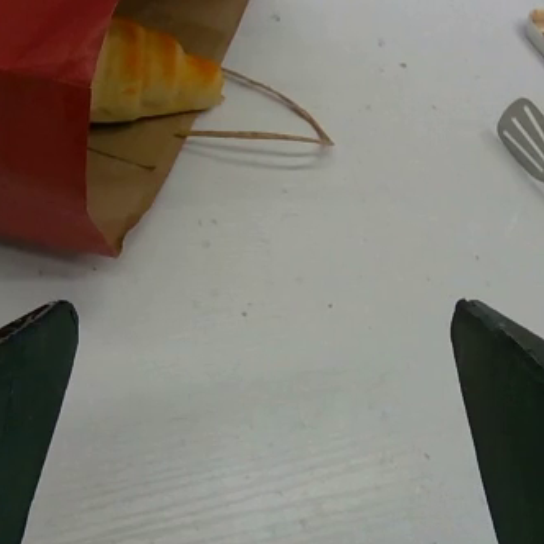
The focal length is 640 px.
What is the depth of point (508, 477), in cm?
11.1
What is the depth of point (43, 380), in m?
0.126
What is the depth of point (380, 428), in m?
0.311
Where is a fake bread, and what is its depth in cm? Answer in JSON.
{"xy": [153, 71], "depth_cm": 36.1}
